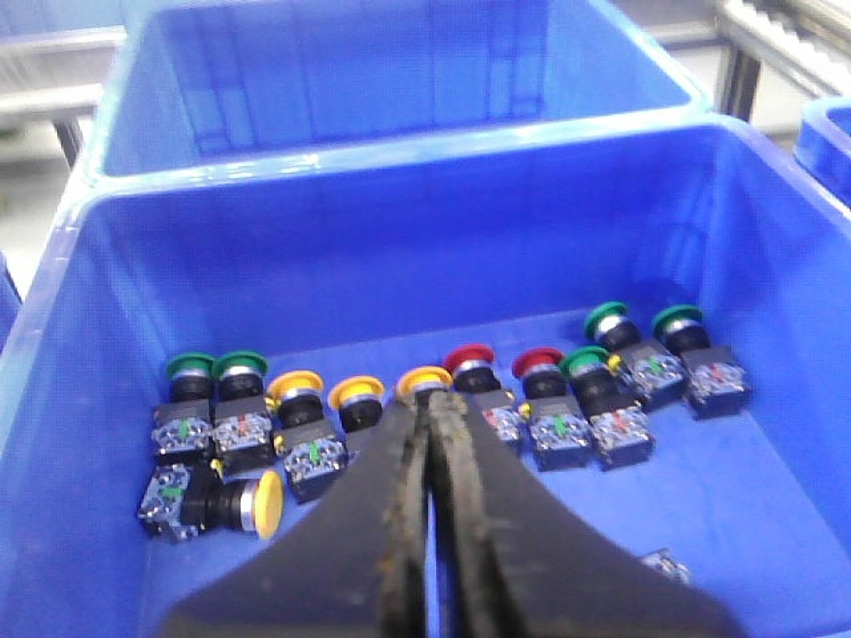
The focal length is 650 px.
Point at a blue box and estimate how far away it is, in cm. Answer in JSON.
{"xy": [237, 83], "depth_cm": 67.5}
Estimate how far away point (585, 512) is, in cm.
40.0
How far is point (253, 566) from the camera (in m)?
0.062
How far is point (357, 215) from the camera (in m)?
0.424
